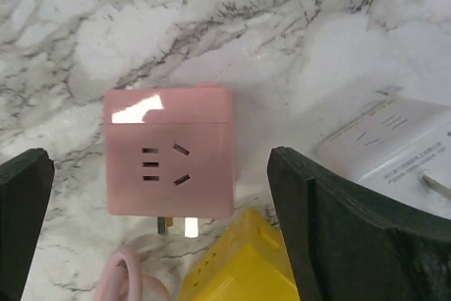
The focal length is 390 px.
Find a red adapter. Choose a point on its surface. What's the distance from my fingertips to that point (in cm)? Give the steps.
Where the fingertips would meet: at (159, 158), depth ≈ 14.9 cm
Red adapter: at (169, 137), depth ≈ 17.2 cm
Ahead = object depth - fingertip depth = 17.2 - 14.9 = 2.3 cm
Right of the fingertips ≈ 0.3 cm
Down from the fingertips ≈ -0.6 cm
Straight-line distance = √(ahead² + right² + down²) = √(2.3² + 0.3² + (-0.6)²) = 2.4 cm
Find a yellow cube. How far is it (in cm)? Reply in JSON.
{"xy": [239, 292], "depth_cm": 17.1}
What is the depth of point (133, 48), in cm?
23.4
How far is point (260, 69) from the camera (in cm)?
22.2
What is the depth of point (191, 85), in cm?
22.9
